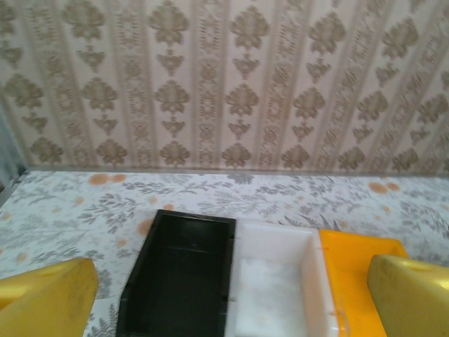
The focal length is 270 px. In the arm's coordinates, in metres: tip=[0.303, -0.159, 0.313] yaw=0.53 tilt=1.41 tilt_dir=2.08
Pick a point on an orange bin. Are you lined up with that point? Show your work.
Orange bin: pixel (351, 281)
Where the gripper would land if it went straight down: below the image
Offset right in the image: about 0.212 m
Offset up in the image: about 0.185 m
Image right, in the arm's axes = (cos(yaw), sin(yaw)) = (cos(0.53), sin(0.53)) = (0.863, 0.506)
Image up, in the arm's axes = (-sin(yaw), cos(yaw)) = (-0.506, 0.863)
Move = offset right * image right + offset up * image up = 0.212 * (0.863, 0.506) + 0.185 * (-0.506, 0.863) = (0.089, 0.267) m
New position = tip + move = (0.303, -0.159) + (0.089, 0.267) = (0.392, 0.108) m
Length of the move = sqrt(0.089^2 + 0.267^2) = 0.281 m
Lined up (within 0.02 m)? 0.281 >= 0.02, so no
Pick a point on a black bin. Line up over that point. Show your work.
Black bin: pixel (182, 281)
Where the gripper would land if it went straight down: below the image
Offset right in the image: about -0.045 m
Offset up in the image: about 0.173 m
Image right, in the arm's axes = (cos(yaw), sin(yaw)) = (cos(0.53), sin(0.53)) = (0.863, 0.506)
Image up, in the arm's axes = (-sin(yaw), cos(yaw)) = (-0.506, 0.863)
Move = offset right * image right + offset up * image up = -0.045 * (0.863, 0.506) + 0.173 * (-0.506, 0.863) = (-0.126, 0.127) m
New position = tip + move = (0.303, -0.159) + (-0.126, 0.127) = (0.177, -0.032) m
Length of the move = sqrt((-0.126)^2 + 0.127^2) = 0.179 m
Already lined up (within 0.02 m)? 0.179 >= 0.02, so no
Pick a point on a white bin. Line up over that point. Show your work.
White bin: pixel (280, 302)
Where the gripper would land if it went straight down: below the image
Offset right in the image: about 0.099 m
Offset up in the image: about 0.152 m
Image right, in the arm's axes = (cos(yaw), sin(yaw)) = (cos(0.53), sin(0.53)) = (0.863, 0.506)
Image up, in the arm's axes = (-sin(yaw), cos(yaw)) = (-0.506, 0.863)
Move = offset right * image right + offset up * image up = 0.099 * (0.863, 0.506) + 0.152 * (-0.506, 0.863) = (0.009, 0.181) m
New position = tip + move = (0.303, -0.159) + (0.009, 0.181) = (0.312, 0.022) m
Length of the move = sqrt(0.009^2 + 0.181^2) = 0.181 m
Already lined up (within 0.02 m)? 0.181 >= 0.02, so no
